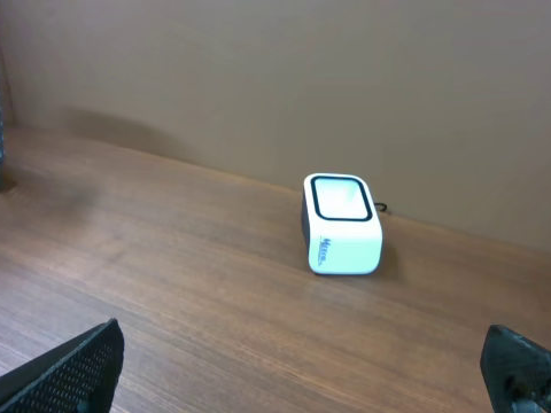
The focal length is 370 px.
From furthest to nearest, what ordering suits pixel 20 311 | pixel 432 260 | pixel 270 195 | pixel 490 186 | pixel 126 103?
1. pixel 126 103
2. pixel 270 195
3. pixel 490 186
4. pixel 432 260
5. pixel 20 311

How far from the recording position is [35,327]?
13.78 inches

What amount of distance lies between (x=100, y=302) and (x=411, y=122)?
18.83 inches

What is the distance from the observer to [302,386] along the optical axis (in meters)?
0.31

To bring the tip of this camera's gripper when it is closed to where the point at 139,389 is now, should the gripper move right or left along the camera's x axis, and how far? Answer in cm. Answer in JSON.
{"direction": "left", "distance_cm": 11.2}

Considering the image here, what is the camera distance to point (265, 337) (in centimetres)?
35.3

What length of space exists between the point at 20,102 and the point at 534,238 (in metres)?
1.14

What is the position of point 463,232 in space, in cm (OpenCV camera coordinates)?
(30.4, 4.2, 57.9)

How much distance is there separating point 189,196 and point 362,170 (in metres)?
0.29

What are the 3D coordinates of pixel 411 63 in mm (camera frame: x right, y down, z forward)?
(199, -208, 527)

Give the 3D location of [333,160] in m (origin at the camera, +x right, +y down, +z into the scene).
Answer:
(0.101, -0.080, 0.637)

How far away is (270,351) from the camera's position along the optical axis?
0.34 metres

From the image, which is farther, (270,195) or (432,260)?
(270,195)

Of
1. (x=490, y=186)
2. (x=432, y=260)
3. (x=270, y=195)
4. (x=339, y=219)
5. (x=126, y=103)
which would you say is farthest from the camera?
(x=126, y=103)

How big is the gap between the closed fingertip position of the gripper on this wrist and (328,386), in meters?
0.25

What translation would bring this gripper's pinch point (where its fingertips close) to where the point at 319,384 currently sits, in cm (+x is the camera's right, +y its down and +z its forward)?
(3.1, 11.4, 21.3)

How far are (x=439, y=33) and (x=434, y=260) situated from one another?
31.5 cm

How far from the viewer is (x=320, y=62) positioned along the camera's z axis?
1.925 ft

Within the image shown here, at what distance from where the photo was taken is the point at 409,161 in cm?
58.1

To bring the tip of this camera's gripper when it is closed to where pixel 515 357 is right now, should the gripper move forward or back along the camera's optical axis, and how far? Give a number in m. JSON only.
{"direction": "back", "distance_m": 0.018}

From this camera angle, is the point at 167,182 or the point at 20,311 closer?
the point at 20,311

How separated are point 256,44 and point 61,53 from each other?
1.566ft

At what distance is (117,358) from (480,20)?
56.5 centimetres

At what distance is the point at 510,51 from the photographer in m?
0.47

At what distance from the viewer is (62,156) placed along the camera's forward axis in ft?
2.48

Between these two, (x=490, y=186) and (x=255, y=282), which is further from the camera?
(x=490, y=186)

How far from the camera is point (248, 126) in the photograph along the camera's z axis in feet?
2.26
